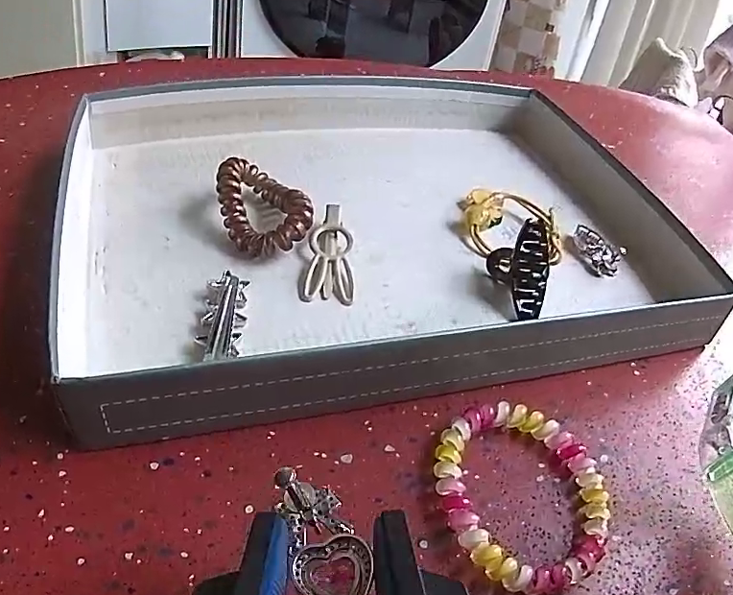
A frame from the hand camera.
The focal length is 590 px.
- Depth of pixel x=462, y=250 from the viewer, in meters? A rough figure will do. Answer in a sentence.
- Pixel x=462, y=250 sits 0.28 m from the camera.
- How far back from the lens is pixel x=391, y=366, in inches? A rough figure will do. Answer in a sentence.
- Pixel x=391, y=366 is at a depth of 8 in.
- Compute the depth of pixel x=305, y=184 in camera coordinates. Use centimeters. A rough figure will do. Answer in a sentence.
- Seen from the camera, pixel x=305, y=184 lies at a depth of 30 cm.
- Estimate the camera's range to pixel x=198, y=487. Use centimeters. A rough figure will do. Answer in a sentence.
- From the lens, pixel x=198, y=487 is about 17 cm away.
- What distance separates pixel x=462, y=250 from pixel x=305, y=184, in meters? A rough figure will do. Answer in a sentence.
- The distance separating pixel x=462, y=250 and pixel x=305, y=184 is roughly 0.09 m.
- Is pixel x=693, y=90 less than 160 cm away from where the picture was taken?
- yep
